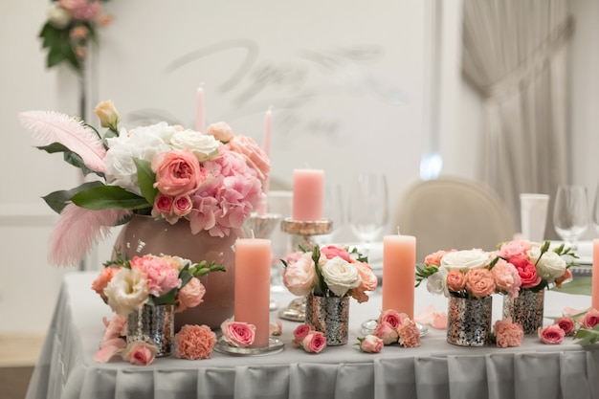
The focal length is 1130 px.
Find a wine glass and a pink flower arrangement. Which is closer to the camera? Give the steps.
Wine glass: pixel (367, 208), depth ≈ 283.6 cm
Pink flower arrangement: pixel (147, 176), depth ≈ 216.6 cm
Compare the depths: 216.6 < 283.6
Closer to the camera: pink flower arrangement
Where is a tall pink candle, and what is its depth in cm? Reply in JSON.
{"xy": [254, 286], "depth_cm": 213.8}
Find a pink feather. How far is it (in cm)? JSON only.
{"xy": [66, 136], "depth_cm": 223.1}
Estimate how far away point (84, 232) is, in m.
2.278
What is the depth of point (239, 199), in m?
2.246
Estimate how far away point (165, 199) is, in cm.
218.7
